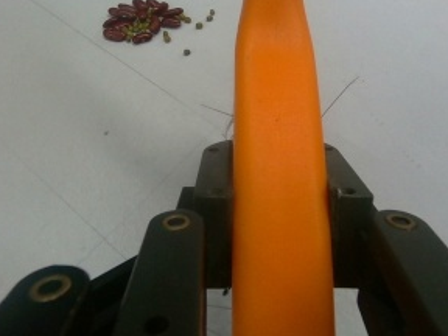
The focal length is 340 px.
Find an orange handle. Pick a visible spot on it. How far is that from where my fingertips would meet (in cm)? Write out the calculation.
Where the fingertips would meet: pixel (264, 168), depth ≈ 11.2 cm
Orange handle: pixel (282, 246), depth ≈ 7.5 cm
Forward = object depth - fingertip depth = 7.5 - 11.2 = -3.7 cm
Right of the fingertips ≈ 0.1 cm
Down from the fingertips ≈ 1.5 cm
Straight-line distance = √(forward² + right² + down²) = √((-3.7)² + 0.1² + 1.5²) = 4.0 cm
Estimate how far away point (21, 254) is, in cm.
17.3
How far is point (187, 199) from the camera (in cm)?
8.6
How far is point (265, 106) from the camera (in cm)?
9.0
